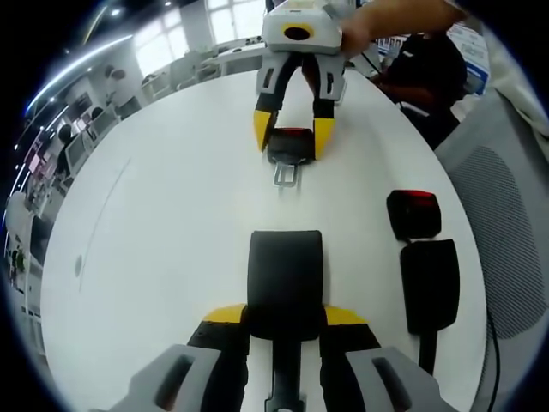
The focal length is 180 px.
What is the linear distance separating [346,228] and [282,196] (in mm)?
68

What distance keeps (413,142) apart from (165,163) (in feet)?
1.270

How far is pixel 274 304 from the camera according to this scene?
0.097 metres

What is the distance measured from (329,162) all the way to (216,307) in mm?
185

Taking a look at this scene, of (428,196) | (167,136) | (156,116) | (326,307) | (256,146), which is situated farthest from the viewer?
(156,116)

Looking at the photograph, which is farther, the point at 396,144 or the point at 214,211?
the point at 396,144

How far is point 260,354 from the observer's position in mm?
107

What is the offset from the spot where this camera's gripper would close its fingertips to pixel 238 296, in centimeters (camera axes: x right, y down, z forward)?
(-3.7, 0.3, 1.5)

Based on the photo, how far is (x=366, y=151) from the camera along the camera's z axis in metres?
0.206

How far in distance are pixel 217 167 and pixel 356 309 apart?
0.674ft

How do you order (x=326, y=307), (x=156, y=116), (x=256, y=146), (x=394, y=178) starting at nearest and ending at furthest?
(x=326, y=307) → (x=394, y=178) → (x=256, y=146) → (x=156, y=116)

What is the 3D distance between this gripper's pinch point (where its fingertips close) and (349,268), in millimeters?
58

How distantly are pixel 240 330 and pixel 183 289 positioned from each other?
8.6 cm

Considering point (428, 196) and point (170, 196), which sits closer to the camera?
point (428, 196)

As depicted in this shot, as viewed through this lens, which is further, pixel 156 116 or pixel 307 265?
pixel 156 116

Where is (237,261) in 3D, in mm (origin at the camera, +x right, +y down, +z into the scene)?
(-37, 37, 146)

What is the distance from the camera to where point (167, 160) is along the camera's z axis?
0.740 feet

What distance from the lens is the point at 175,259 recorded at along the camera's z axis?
147 mm

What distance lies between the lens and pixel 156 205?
7.19 inches

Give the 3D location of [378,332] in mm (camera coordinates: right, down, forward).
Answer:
(76, 90, 106)

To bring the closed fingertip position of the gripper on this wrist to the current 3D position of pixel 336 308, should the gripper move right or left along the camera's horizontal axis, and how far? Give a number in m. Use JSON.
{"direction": "right", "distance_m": 0.029}

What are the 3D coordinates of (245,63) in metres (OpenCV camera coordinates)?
(-0.396, -1.702, 1.470)

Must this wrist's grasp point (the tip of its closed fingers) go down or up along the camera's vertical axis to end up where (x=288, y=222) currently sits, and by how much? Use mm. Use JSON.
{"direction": "up", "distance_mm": 54}

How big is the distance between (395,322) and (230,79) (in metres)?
0.670

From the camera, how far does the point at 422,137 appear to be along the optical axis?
0.747 feet

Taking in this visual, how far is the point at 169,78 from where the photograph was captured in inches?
56.46

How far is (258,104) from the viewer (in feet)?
0.584
